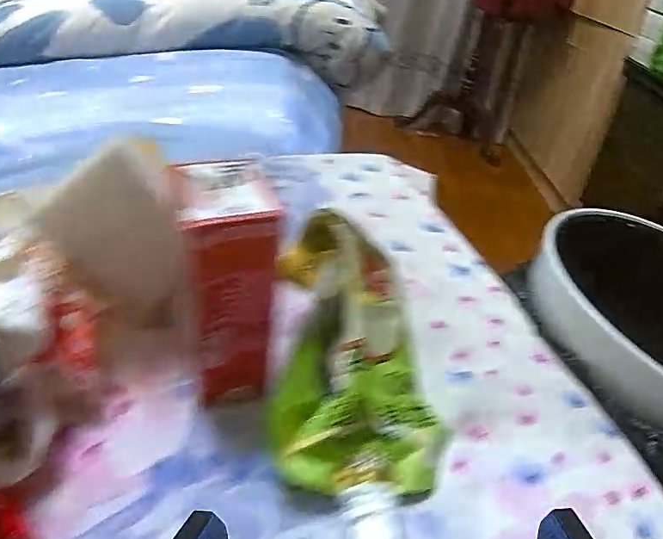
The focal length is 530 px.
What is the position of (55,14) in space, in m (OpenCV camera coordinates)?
(-0.539, -0.528, 0.858)

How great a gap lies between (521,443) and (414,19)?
7.458 ft

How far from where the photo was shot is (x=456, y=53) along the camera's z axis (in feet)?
7.17

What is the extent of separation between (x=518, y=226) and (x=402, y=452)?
5.308 ft

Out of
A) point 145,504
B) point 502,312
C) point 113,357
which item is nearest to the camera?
point 145,504

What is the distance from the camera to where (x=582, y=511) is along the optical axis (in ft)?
0.60

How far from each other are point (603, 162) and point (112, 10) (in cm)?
136.0

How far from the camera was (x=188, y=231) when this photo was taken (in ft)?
0.52

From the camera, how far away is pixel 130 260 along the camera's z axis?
0.21 m

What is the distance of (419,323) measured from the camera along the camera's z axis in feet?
0.87

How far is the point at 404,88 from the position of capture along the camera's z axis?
231.7 cm

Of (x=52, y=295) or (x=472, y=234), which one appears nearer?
(x=52, y=295)

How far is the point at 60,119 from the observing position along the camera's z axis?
0.58 m

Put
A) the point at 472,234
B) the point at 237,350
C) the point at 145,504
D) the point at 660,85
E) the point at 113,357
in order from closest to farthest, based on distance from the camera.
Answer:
1. the point at 145,504
2. the point at 237,350
3. the point at 113,357
4. the point at 660,85
5. the point at 472,234

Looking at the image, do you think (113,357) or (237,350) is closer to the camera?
(237,350)

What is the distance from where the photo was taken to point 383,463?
0.593 feet

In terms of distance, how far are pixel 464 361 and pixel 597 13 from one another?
1.77 metres

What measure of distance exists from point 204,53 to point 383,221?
635 millimetres

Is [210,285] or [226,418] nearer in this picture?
[210,285]

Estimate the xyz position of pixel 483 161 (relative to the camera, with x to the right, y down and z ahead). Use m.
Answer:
(0.616, -0.466, 2.122)

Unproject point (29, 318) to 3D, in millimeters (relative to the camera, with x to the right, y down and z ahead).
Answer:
(-107, 12, 166)

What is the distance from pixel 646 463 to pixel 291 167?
0.30 m

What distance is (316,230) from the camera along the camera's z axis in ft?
0.74
